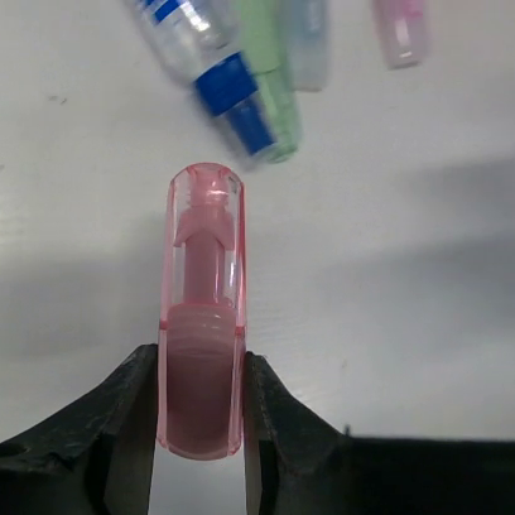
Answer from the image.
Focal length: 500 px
Q: I'm trying to figure out if the pink marker at (202, 318) or the blue cap is closer to the camera. Which? Tell me briefly.
A: Going with the pink marker.
Q: how big is the pink marker at (202, 318) lengthwise
Tell me briefly.
A: Looks like 78 mm.
Q: Planning a pinch grasp on the pink marker at (202, 318): how wide is it? Tell me briefly.
A: Something like 22 mm.
Q: Please determine how far apart the pink marker at (202, 318) and the blue cap at (225, 87) are. Answer in a sentence.
A: They're about 109 mm apart.
